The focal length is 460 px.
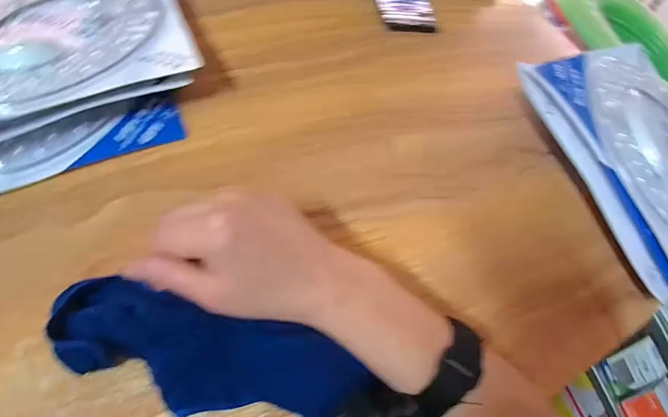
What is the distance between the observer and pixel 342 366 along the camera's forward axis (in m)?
0.275

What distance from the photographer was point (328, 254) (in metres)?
0.247

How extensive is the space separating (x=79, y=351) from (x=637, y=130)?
0.547 metres

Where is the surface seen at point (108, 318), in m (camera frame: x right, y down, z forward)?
(-0.139, 0.064, 0.253)

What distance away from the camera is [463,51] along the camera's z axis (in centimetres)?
55.7

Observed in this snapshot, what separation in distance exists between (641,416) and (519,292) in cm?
70.7

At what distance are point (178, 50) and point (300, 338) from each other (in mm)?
276

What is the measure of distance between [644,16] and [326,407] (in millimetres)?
1197

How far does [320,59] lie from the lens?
1.566 ft

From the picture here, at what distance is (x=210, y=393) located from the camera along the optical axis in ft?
0.850

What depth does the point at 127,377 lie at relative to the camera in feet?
0.841

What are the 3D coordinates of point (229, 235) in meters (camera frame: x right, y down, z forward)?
(-0.052, 0.013, 0.224)

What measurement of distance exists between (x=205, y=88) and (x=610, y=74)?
1.480ft

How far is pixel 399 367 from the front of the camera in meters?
0.238

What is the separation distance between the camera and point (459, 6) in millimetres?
711

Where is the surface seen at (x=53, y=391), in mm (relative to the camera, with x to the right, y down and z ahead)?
(-186, 114, 245)

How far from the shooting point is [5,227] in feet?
0.975
